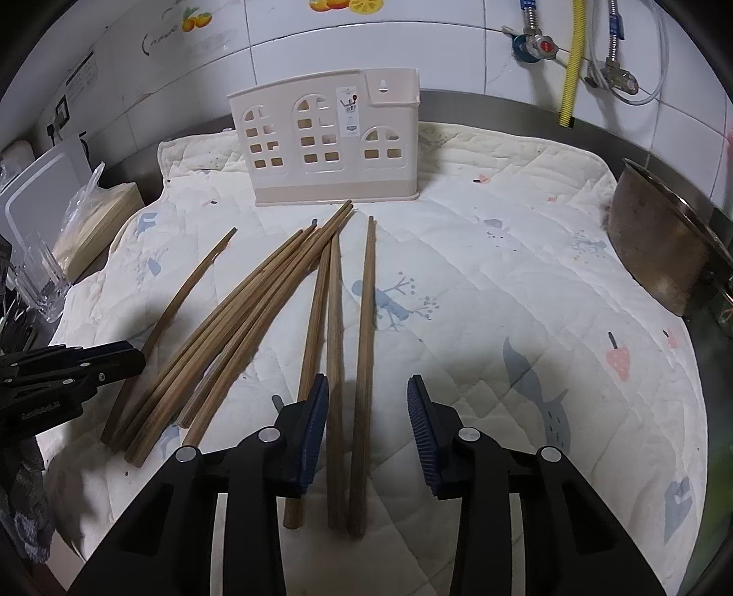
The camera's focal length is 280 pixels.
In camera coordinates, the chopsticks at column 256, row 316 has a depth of 18 centimetres.
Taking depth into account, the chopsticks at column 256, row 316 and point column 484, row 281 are 16 centimetres apart.
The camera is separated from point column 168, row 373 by 15 centimetres.
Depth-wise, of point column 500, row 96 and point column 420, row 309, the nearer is point column 420, row 309.
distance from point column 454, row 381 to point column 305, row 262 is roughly 13 centimetres
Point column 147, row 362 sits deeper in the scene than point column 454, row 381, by 2 centimetres.
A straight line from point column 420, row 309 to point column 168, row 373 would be 17 centimetres long.
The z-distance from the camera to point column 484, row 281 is 19 centimetres.
